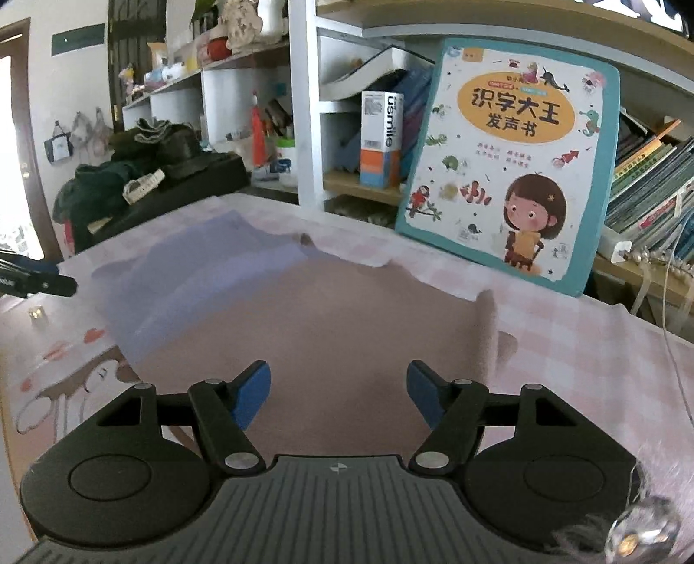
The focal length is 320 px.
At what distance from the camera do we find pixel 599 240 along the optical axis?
254 millimetres

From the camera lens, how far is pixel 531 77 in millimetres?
264

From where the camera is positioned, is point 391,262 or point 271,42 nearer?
point 391,262

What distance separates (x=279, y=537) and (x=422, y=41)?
70.0cm

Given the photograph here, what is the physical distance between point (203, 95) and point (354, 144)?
0.47 metres

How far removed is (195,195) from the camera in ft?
1.89

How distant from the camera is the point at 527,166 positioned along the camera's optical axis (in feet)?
0.96

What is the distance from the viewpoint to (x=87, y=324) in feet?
0.86

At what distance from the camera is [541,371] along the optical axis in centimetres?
20.5

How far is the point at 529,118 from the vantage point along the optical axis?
279mm

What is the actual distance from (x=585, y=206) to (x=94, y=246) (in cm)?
69.4

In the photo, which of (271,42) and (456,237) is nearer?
(456,237)

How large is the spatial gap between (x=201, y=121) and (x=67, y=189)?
417mm

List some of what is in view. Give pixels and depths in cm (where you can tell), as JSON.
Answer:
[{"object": "brownish-pink garment", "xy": [330, 321], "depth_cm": 25.5}, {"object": "lavender garment", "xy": [195, 269]}, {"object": "white cable", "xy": [663, 311]}]

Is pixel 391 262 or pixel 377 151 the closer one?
pixel 391 262

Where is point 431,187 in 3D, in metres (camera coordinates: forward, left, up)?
(0.373, -0.118, 0.125)

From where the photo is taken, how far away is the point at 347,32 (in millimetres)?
417

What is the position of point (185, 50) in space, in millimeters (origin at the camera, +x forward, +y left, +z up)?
(908, 584, 931)
